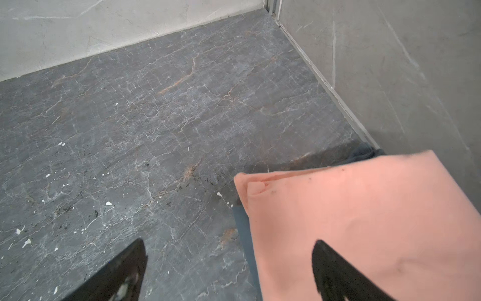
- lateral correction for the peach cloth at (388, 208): right
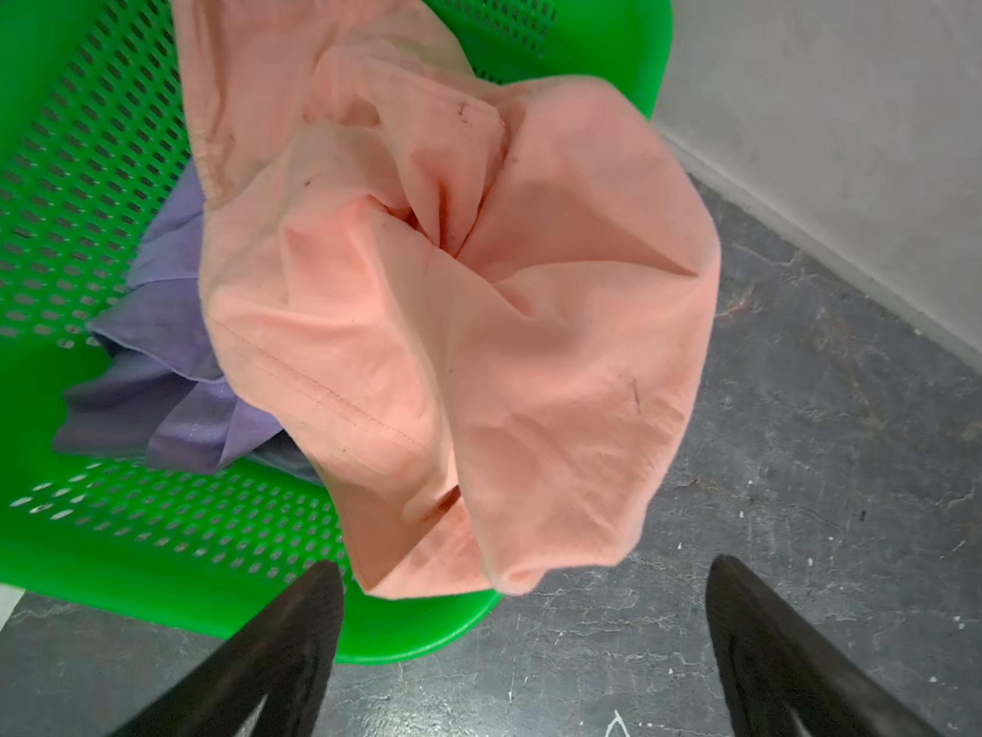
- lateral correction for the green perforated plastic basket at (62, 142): left
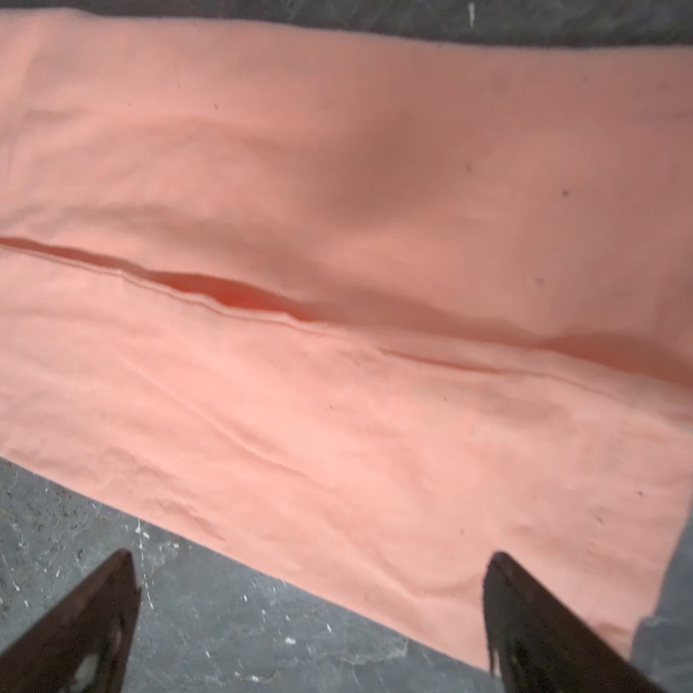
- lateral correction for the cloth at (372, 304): right
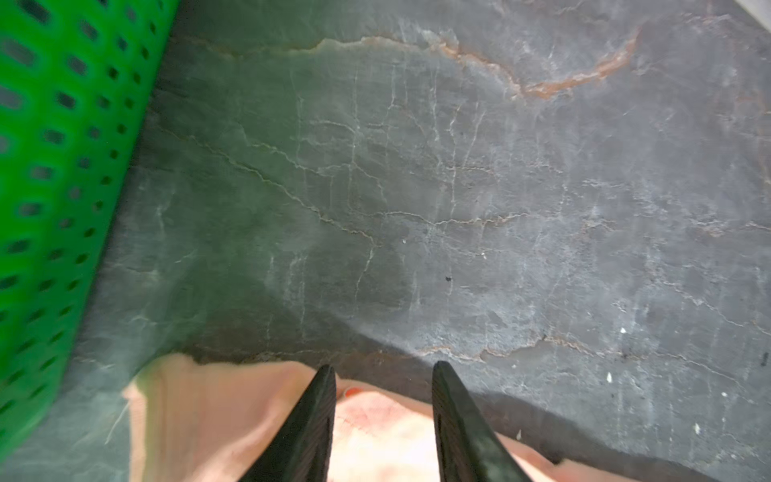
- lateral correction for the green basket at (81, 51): left
